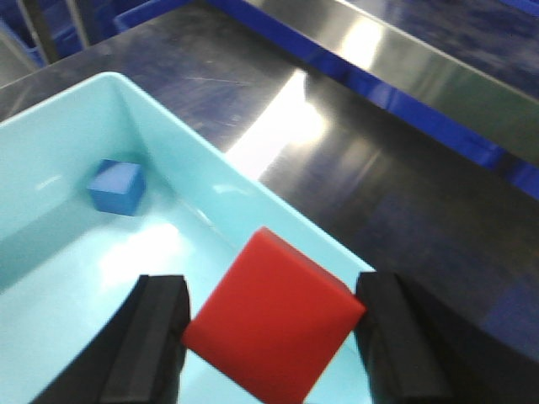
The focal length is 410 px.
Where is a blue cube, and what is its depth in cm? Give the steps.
Pixel: (116, 188)
Opposite edges: (90, 182), (143, 191)
Span in pixels = √((143 - 90)² + (191 - 182)²) = 54 px
Physical span ≈ 4.7 cm
Distance from the camera = focal length × physical span / span in pixels = 410 × 4.7 / 54 = 35.7 cm
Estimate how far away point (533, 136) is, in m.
0.36
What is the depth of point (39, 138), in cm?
32.3
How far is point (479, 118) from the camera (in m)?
0.39
